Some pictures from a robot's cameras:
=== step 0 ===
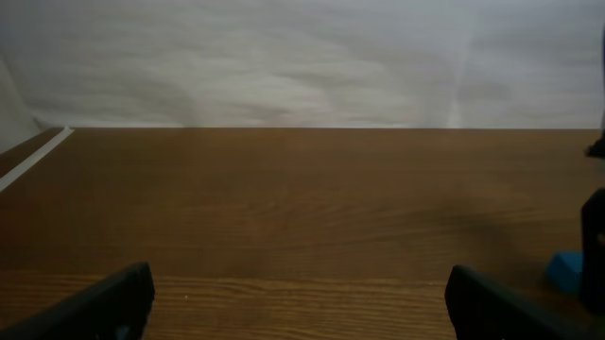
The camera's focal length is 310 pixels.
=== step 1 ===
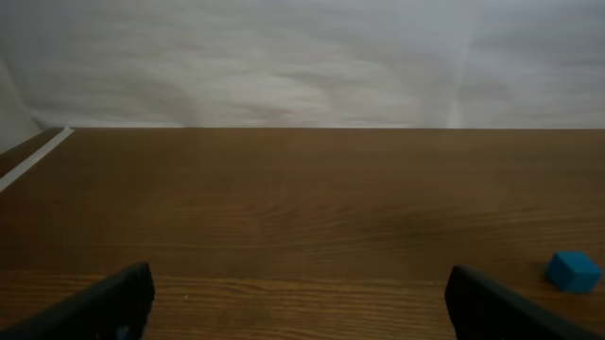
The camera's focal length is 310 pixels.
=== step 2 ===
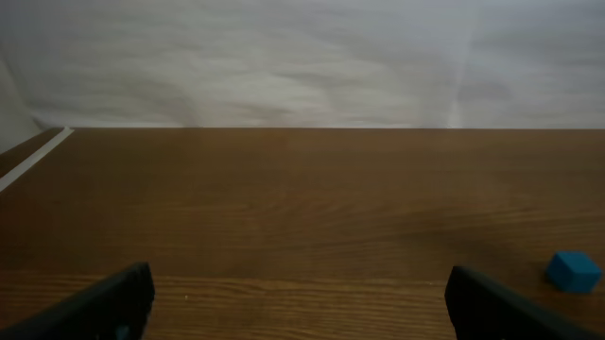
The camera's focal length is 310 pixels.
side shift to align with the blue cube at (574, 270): 246mm to the right
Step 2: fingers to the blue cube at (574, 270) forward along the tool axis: 154mm
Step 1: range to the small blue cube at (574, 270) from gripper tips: 318mm
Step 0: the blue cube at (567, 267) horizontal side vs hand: right
